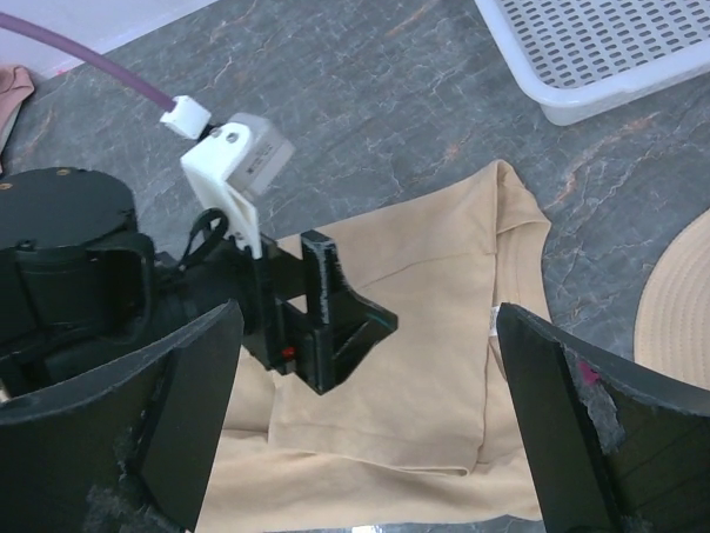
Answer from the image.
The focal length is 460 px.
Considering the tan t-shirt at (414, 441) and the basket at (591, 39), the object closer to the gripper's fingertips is the tan t-shirt.
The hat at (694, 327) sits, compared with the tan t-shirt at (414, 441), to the right in the photo.
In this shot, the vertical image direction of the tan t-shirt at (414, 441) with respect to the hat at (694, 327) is down.
